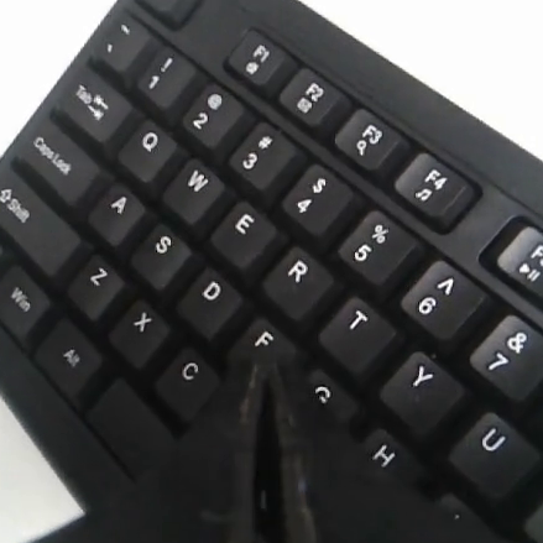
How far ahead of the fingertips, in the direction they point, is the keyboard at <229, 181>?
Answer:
62 mm in the pointing direction.
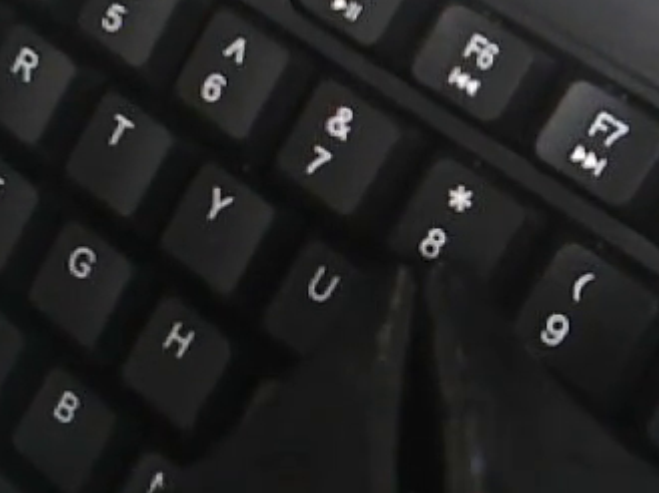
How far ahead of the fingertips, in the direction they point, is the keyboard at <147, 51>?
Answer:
36 mm in the pointing direction.
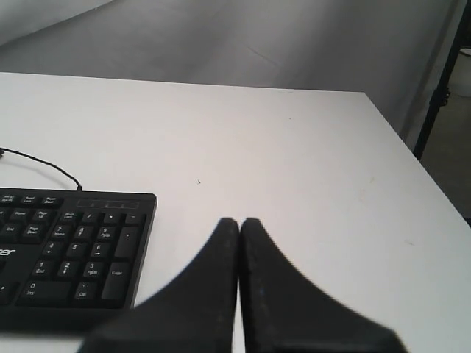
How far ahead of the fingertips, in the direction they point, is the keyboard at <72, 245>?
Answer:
163 mm in the pointing direction.
